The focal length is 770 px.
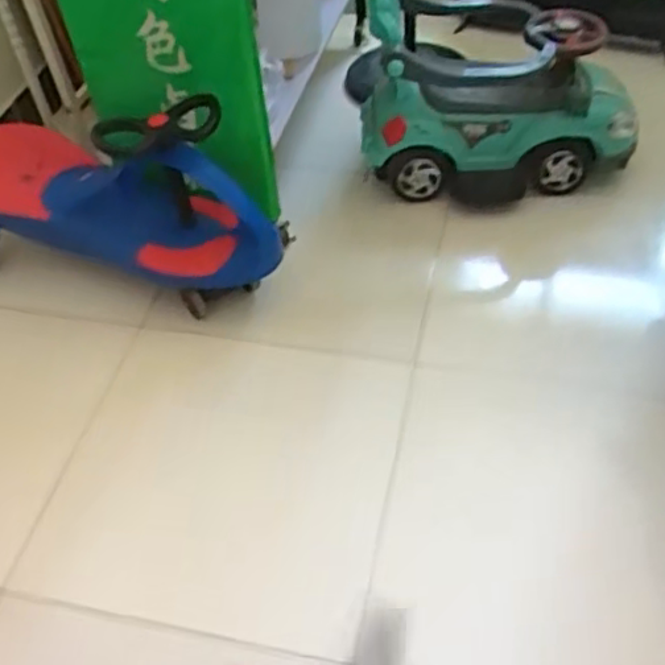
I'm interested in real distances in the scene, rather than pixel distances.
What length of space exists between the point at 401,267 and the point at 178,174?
49.3 centimetres

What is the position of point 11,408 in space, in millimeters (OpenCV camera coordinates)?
(-762, 180, 1843)

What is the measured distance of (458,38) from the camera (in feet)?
6.91

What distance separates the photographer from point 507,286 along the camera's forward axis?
1.95m

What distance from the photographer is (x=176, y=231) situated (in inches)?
61.85

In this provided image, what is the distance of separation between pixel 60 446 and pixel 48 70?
0.96 meters

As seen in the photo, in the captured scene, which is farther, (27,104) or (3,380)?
(27,104)

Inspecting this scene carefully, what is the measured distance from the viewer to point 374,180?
1840 mm

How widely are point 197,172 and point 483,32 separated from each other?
101.6cm

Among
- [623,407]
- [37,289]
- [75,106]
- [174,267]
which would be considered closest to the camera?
[623,407]

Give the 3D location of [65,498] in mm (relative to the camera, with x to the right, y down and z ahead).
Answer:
(-611, 379, 1774)

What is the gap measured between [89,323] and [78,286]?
0.09m

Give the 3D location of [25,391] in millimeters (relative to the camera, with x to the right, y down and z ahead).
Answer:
(-716, 137, 1814)

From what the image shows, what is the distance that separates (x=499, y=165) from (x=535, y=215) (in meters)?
0.14

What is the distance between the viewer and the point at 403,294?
62.38 inches

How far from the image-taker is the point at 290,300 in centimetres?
167.5

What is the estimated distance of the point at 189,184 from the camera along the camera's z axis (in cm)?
153.3

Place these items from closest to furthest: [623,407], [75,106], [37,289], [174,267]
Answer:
[623,407]
[174,267]
[37,289]
[75,106]

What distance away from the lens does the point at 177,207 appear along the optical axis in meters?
1.57

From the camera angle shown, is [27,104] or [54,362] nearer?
[54,362]

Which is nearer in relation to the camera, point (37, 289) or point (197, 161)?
point (197, 161)

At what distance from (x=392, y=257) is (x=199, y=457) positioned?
1.960ft

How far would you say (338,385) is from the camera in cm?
154.3
